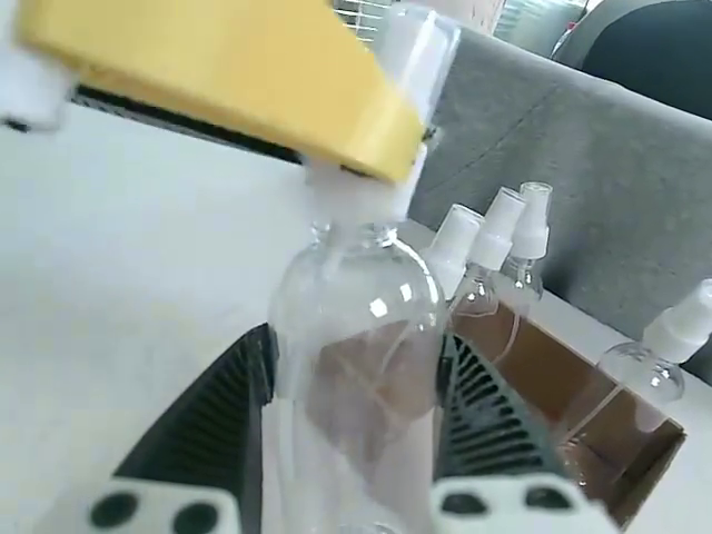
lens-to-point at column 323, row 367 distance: 13 centimetres
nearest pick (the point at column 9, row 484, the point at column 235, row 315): the point at column 9, row 484
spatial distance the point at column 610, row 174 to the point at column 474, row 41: 17 centimetres
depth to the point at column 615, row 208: 43 centimetres
